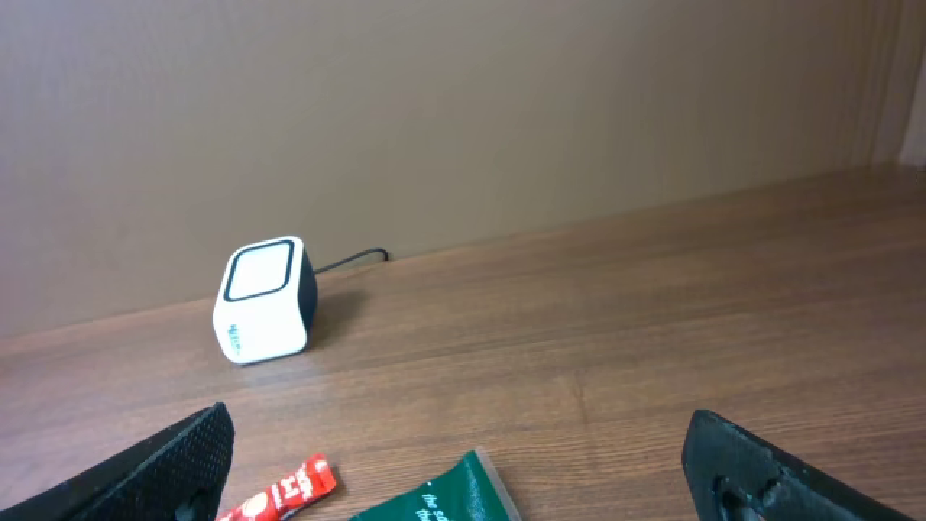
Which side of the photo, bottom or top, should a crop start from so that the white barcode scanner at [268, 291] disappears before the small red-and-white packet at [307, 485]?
top
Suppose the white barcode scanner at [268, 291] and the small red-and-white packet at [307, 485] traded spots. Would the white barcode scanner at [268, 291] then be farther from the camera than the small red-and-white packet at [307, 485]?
no
